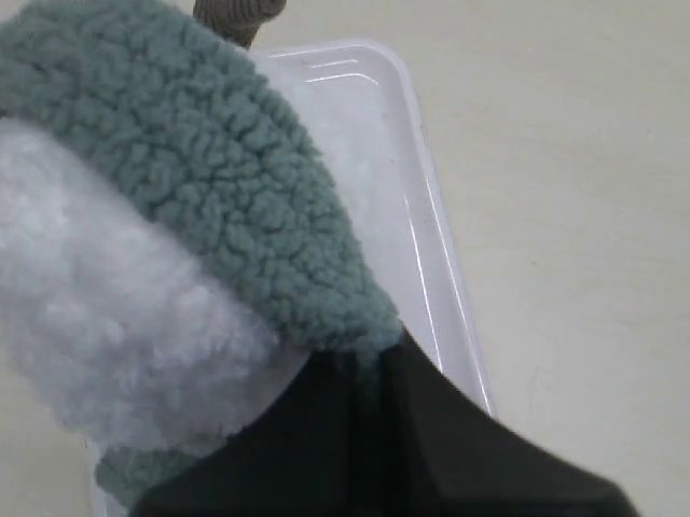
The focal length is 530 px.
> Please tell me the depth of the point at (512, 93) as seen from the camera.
About 324 mm.
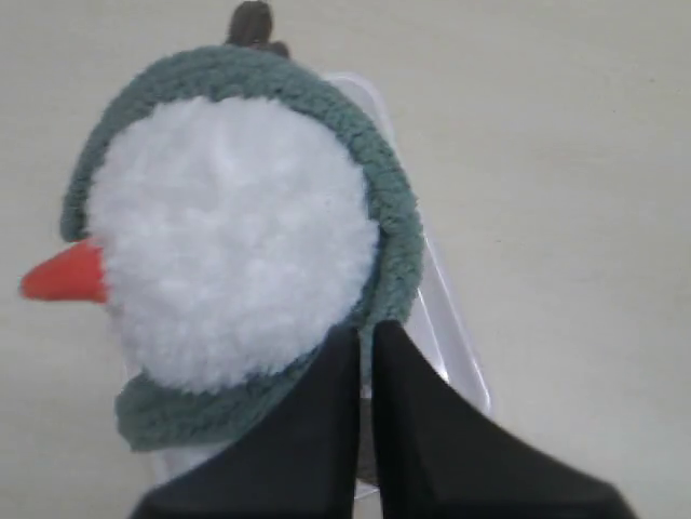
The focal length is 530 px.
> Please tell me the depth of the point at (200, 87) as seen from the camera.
About 182 mm.
